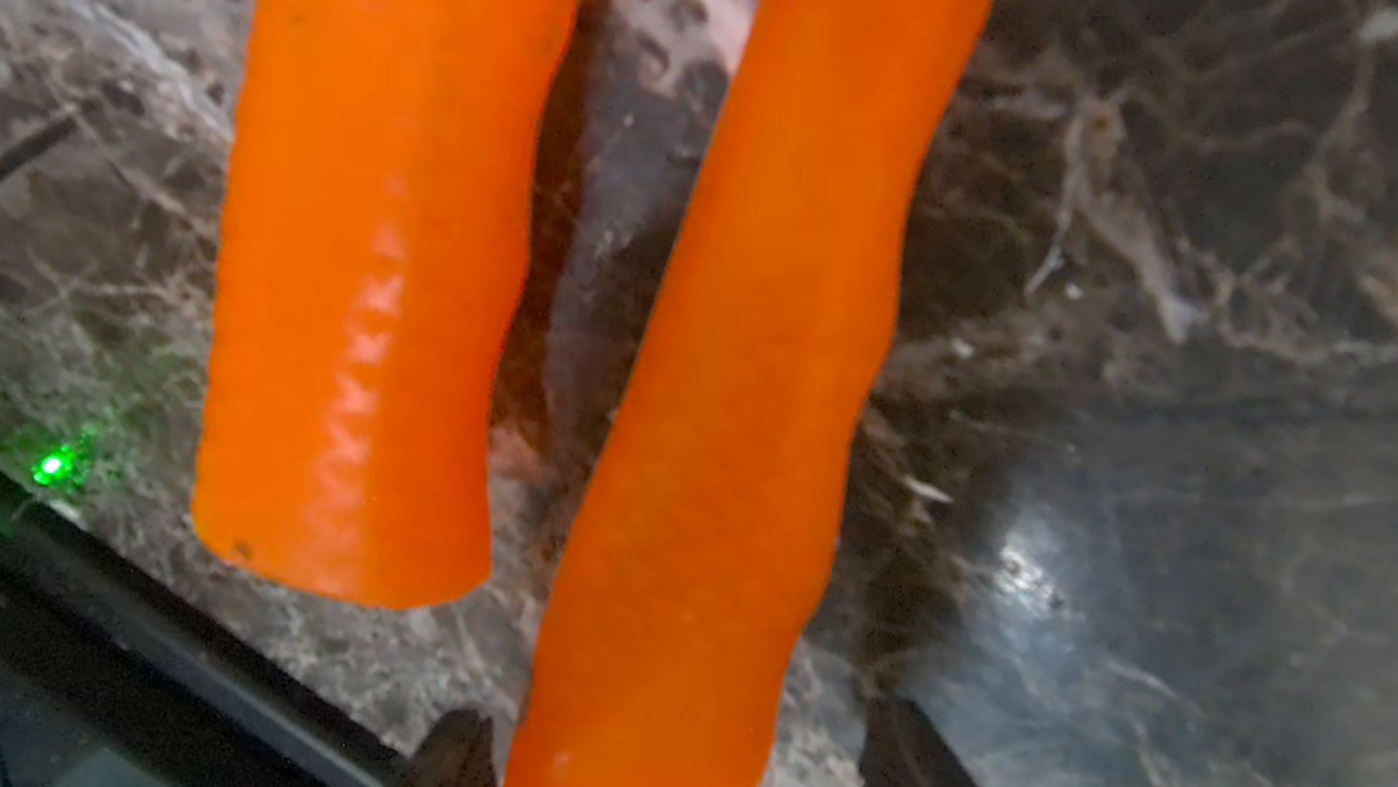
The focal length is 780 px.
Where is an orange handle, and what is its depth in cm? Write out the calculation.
Location: (346, 109)
Edge pixels: (247, 67), (539, 112)
Size in pixels = √((539 − 247)² + (112 − 67)²) = 295 px
Real size ≈ 2.6 cm
Depth = focal length × real size / size in pixels = 780 × 2.6 / 295 = 6.9 cm
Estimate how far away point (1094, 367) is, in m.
0.082
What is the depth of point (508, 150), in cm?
7.0
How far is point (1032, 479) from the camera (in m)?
0.087
